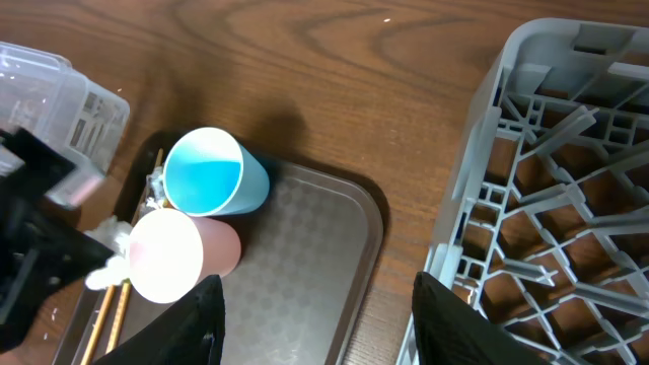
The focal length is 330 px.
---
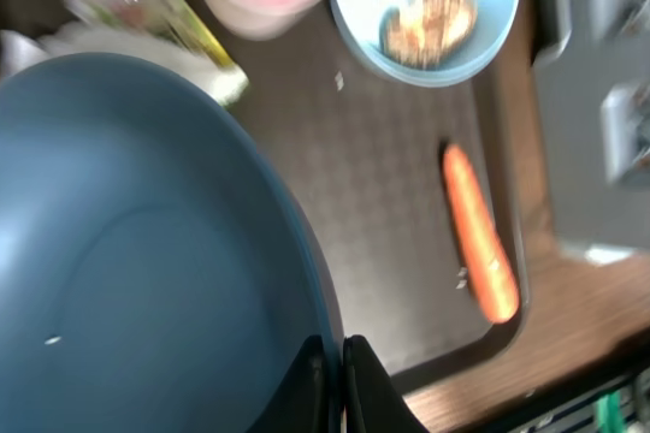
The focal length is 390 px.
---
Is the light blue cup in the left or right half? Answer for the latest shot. right
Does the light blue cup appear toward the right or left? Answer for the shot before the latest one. left
